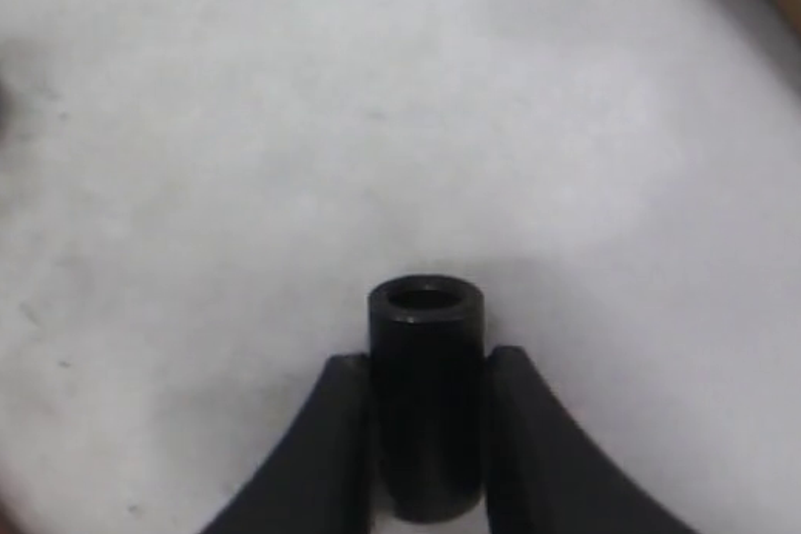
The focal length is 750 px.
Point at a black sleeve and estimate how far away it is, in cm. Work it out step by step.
Location: (428, 419)
Endpoints: (425, 275), (425, 523)
Apparent size = 523 − 275 = 248 px
Physical size ≈ 3.6 cm
Depth = focal length × physical size / apparent size = 750 × 3.6 / 248 = 10.9 cm
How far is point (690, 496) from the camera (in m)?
0.140
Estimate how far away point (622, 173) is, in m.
0.127
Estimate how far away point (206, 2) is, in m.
0.115
